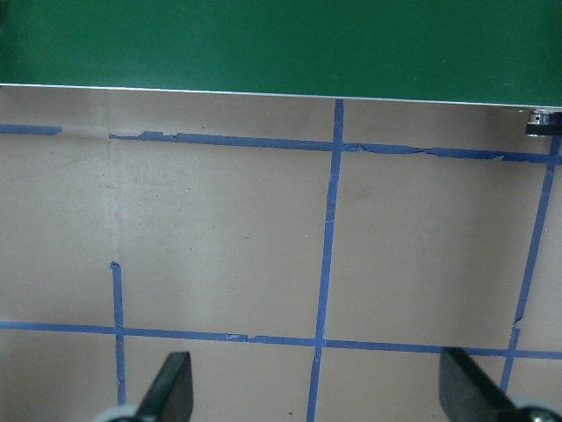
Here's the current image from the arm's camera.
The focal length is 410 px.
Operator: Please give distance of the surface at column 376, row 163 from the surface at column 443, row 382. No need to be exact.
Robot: About 33 centimetres
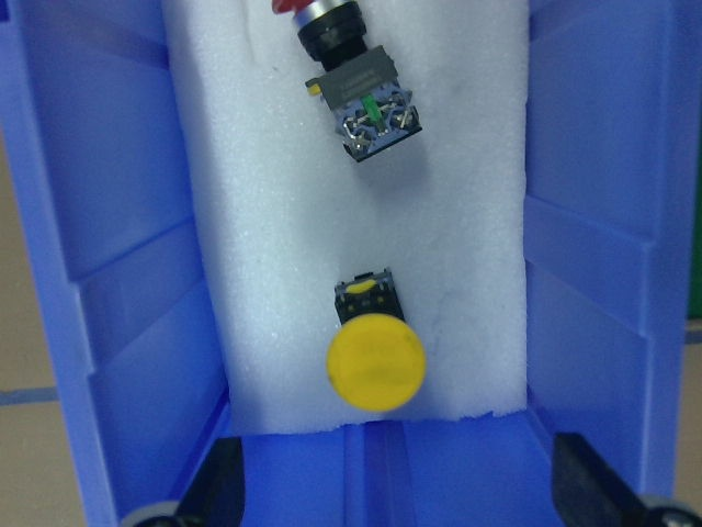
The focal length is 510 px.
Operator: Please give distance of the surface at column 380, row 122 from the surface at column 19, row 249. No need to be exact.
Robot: About 22 centimetres
